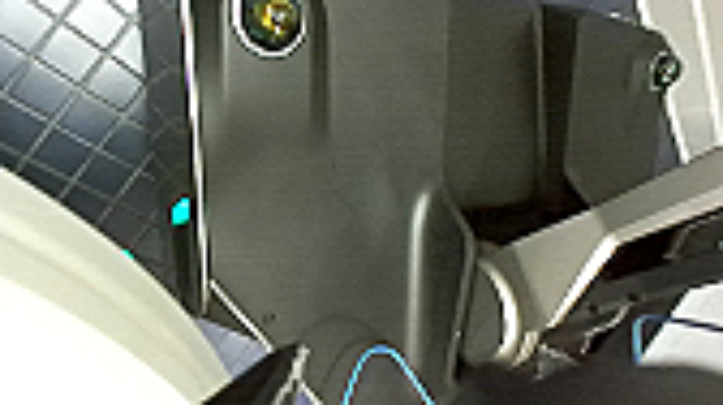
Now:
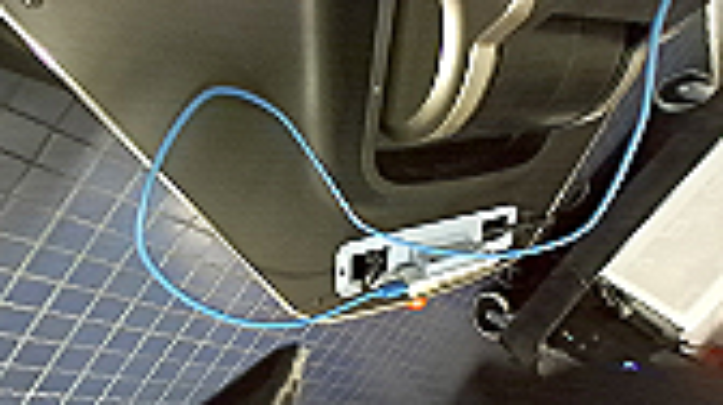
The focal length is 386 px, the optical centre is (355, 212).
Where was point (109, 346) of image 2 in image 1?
out of view
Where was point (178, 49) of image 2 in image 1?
[337, 326]
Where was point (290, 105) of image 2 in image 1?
[398, 342]
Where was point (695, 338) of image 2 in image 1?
out of view
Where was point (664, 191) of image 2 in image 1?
[667, 309]
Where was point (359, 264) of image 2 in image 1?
out of view
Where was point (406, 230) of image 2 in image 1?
out of view
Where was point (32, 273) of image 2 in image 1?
out of view
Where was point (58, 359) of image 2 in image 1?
out of view
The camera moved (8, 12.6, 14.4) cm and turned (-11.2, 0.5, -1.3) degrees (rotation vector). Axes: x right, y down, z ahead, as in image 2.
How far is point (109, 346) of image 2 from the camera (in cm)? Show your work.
In image 1: out of view, so can't triangulate
Estimated depth ≈ 62.9 cm
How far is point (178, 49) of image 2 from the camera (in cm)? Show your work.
In image 1: (337, 326)
Lens distortion: small
Corrected for the turn = (337, 326) rotated by (11.2, -0.5, 1.3) degrees = (333, 247)
Shift in y = 247 - 49 = 198 px
Pixels from centre = 247 - 212 = 35 px
Depth = (focal length × move down - pixels from centre × move ahead) / shift = (386 × 12.6 - 35 × 14.4) / 198 = (4863.6 - 504) / 198 = 4359.6 / 198 = 22.0 cm
